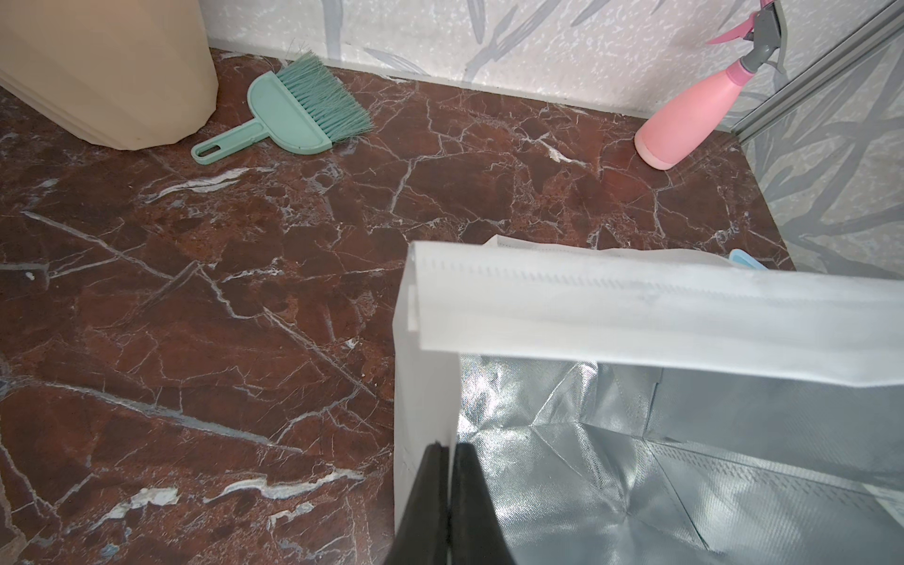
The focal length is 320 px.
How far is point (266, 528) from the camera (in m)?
0.263
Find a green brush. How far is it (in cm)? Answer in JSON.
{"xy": [306, 110], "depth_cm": 39.3}
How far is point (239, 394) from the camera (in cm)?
28.8
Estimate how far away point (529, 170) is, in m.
0.468
